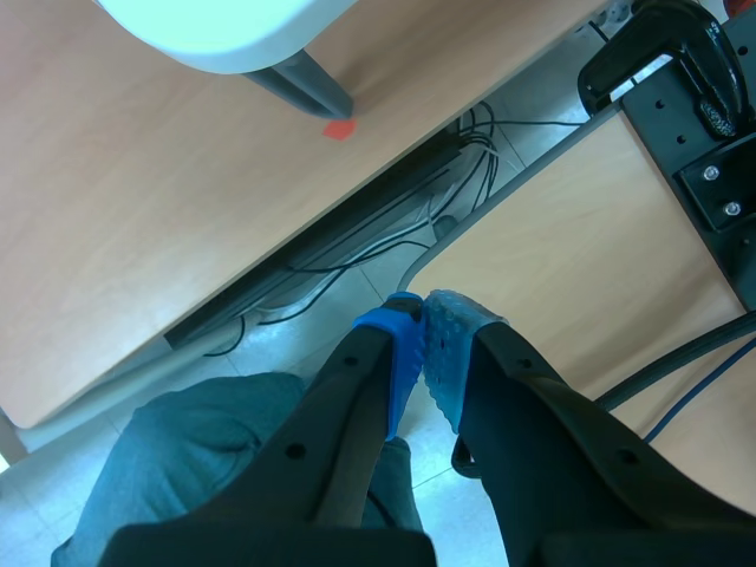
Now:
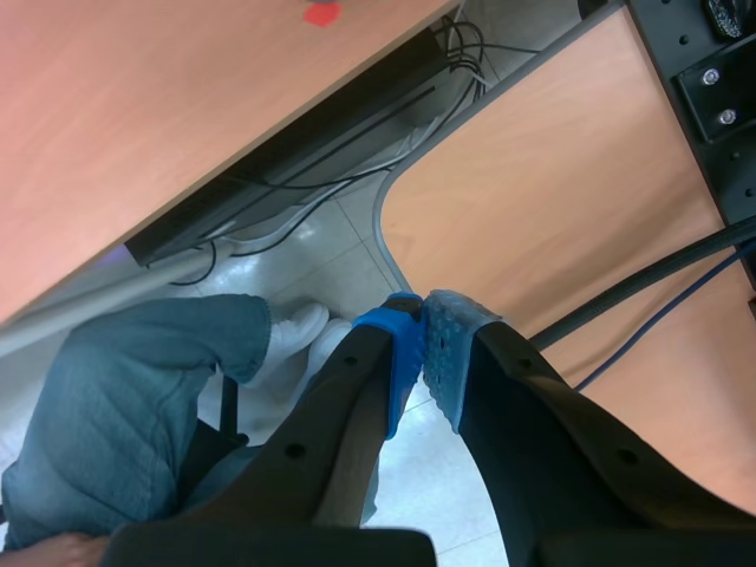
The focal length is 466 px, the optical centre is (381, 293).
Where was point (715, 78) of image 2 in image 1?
[715, 174]
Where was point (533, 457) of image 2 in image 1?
on the gripper
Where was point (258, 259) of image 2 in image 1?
[285, 326]
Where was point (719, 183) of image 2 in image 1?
[733, 269]
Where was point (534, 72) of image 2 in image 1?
[541, 173]
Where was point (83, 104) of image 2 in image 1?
[126, 215]
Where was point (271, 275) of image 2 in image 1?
[299, 341]
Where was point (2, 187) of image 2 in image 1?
[54, 290]
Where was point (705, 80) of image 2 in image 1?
[706, 176]
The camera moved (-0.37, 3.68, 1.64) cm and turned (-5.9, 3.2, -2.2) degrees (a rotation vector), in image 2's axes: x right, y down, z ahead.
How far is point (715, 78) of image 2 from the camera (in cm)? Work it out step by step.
Match in image 1: (715, 174)
Lens distortion: small
With the camera's turn undone = (715, 174) rotated by (5.9, -3.2, 2.2) degrees = (691, 139)
Parallax in y = 139 - 78 = 61 px
Pixels from centre = 139 - 293 = -154 px
Depth = (focal length * move down - pixels from centre * move ahead) / parallax = (466 * 3.68 - (-154) * 1.64) / 61 = (1714.88 - (-252.56)) / 61 = 1967.44 / 61 = 32.3 cm
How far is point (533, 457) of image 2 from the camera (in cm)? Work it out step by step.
Match in image 1: it moves with the camera, so can't triangulate
Depth by eye ~ 7.9 cm
